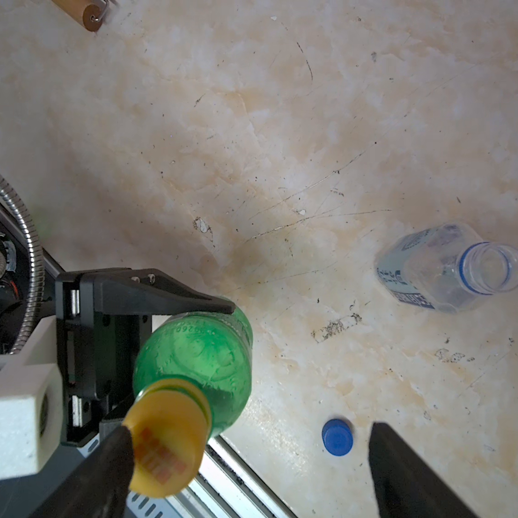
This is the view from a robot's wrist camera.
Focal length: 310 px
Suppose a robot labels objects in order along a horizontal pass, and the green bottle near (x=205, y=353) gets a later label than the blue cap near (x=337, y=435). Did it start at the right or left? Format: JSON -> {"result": "right"}
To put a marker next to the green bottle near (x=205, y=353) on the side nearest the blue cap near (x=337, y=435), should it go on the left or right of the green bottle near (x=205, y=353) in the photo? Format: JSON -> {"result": "right"}
